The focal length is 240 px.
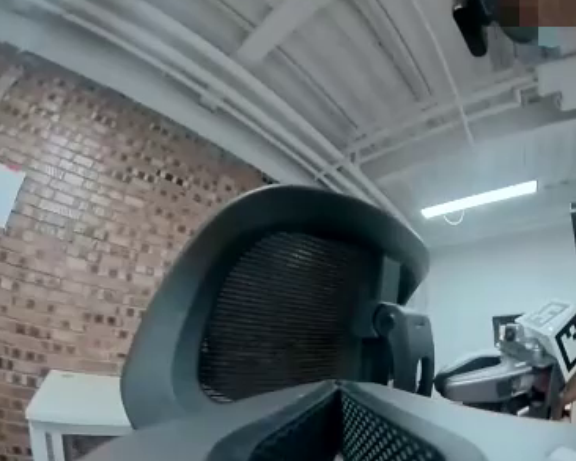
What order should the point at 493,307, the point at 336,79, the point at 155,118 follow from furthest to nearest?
1. the point at 493,307
2. the point at 336,79
3. the point at 155,118

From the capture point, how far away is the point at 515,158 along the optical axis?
1.70 meters

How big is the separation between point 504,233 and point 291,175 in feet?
9.15

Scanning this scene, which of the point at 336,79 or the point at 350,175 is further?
the point at 350,175

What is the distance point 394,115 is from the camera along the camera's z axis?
1.89 metres

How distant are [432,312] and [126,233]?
11.317 ft

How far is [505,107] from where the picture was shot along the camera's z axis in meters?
1.23

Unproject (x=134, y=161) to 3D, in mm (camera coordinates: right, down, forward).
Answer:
(-919, -425, 1347)

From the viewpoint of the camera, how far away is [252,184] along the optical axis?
1.92 meters

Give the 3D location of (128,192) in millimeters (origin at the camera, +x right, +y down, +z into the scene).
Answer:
(-914, -231, 1292)

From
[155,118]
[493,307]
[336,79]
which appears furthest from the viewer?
[493,307]

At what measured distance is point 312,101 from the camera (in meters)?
1.93

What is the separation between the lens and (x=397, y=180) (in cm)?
248.1

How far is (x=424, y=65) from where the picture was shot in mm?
1415

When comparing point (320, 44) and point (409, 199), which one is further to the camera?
point (409, 199)

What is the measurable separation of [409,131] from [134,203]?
2211 millimetres

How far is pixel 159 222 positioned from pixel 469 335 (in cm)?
348.0

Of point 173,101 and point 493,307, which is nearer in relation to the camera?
point 173,101

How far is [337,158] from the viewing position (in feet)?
6.48

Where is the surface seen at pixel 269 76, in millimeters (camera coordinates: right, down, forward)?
(-175, -1206, 1759)

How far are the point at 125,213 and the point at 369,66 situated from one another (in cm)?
186.7

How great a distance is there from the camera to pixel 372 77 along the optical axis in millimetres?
1630

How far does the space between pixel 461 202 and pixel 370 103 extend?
46.52 inches
